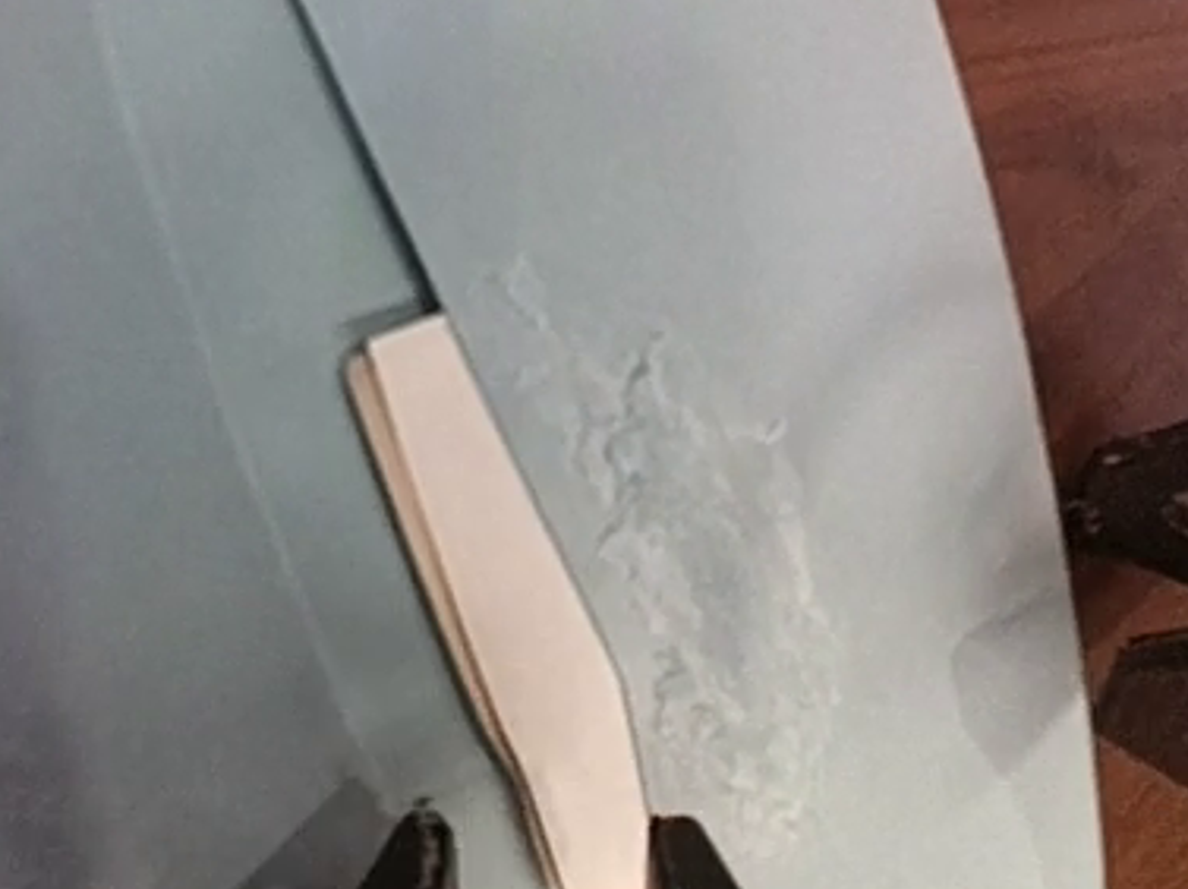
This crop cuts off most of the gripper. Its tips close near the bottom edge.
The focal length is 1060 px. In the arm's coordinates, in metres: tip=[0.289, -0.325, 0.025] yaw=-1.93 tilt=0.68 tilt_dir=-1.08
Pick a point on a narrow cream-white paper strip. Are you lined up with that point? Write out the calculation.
Narrow cream-white paper strip: pixel (518, 628)
Where the gripper would land if it went straight down: (480, 804)
Offset right in the picture: about 0.004 m
Offset up in the picture: about 0.020 m
Picture right, in the arm's axes = (cos(yaw), sin(yaw)) = (cos(-1.93), sin(-1.93)) = (-0.352, -0.936)
Picture up, in the arm's axes = (-sin(yaw), cos(yaw)) = (0.936, -0.352)
Move = offset right * picture right + offset up * picture up = 0.004 * (-0.352, -0.936) + 0.020 * (0.936, -0.352) = (0.017, -0.011) m
Goal = tip + move = (0.289, -0.325) + (0.017, -0.011) = (0.306, -0.336) m
Length of the move = sqrt(0.017^2 + (-0.011)^2) = 0.02025 m
Lined up (within 0.02 m)? 0.02025 >= 0.02, so no
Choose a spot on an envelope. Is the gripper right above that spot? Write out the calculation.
Envelope: pixel (524, 20)
Where the gripper would land if it went straight down: (480, 804)
Offset right in the picture: about 0.004 m
Offset up in the picture: about 0.086 m
Picture right, in the arm's axes = (cos(yaw), sin(yaw)) = (cos(-1.93), sin(-1.93)) = (-0.352, -0.936)
Picture up, in the arm's axes = (-sin(yaw), cos(yaw)) = (0.936, -0.352)
Move = offset right * picture right + offset up * picture up = 0.004 * (-0.352, -0.936) + 0.086 * (0.936, -0.352) = (0.079, -0.034) m
Goal = tip + move = (0.289, -0.325) + (0.079, -0.034) = (0.368, -0.359) m
Length of the move = sqrt(0.079^2 + (-0.034)^2) = 0.086 m
Lined up (within 0.02 m)? 0.086 >= 0.02, so no
